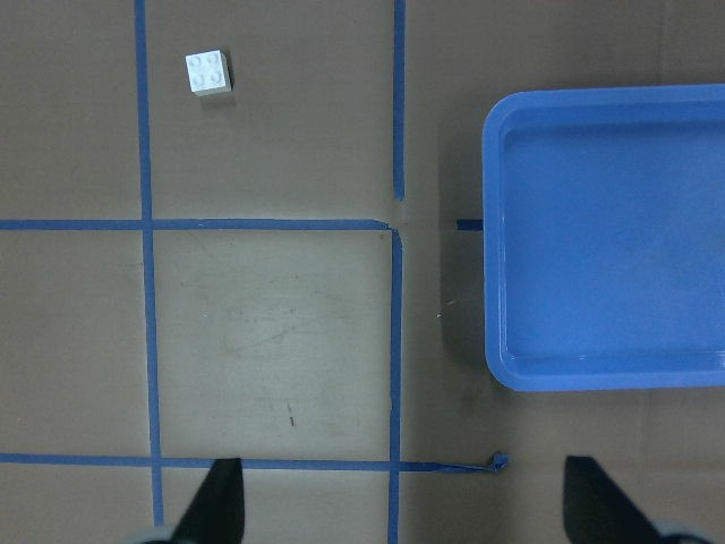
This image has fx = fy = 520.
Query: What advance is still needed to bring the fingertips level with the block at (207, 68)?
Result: 0.345m
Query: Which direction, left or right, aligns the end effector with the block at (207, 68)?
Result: Left
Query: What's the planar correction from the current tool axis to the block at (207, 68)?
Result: 0.158m to the left, then 0.211m up
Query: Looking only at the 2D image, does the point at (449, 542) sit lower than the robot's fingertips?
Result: Yes
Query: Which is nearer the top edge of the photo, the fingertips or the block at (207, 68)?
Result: The block at (207, 68)
